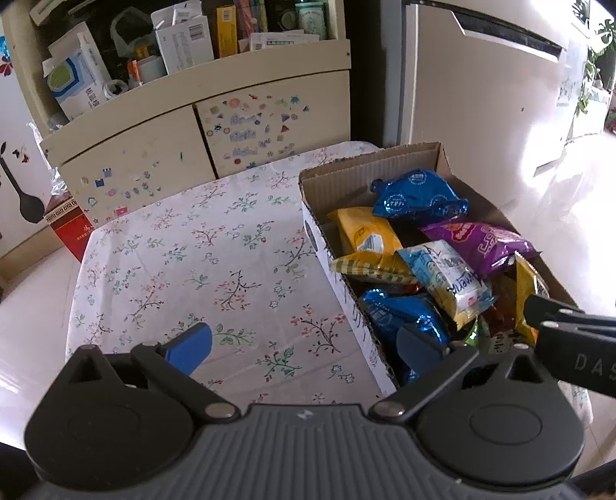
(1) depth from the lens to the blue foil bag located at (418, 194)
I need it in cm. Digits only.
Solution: 25.9
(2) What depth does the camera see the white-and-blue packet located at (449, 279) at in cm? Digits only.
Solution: 19.1
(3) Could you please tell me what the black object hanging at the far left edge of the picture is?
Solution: A black ladle or large spoon
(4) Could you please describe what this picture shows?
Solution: A two-fingered gripper is held over a table with a floral cloth, where an open cardboard box full of colourful packets sits near a shelf unit holding assorted items.
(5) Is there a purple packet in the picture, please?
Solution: Yes, there is a purple packet in the picture.
